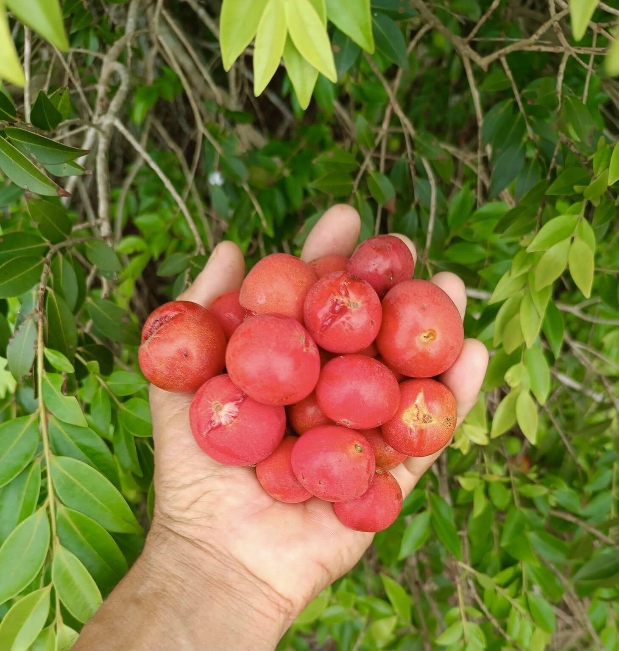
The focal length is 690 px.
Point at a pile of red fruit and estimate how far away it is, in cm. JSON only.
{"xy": [316, 375], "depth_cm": 25.6}
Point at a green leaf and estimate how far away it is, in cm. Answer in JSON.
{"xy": [92, 494], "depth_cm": 26.2}
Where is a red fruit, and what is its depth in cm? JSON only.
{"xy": [419, 329], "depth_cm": 26.3}
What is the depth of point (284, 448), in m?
0.27
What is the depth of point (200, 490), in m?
0.29
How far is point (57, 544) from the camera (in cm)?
25.6
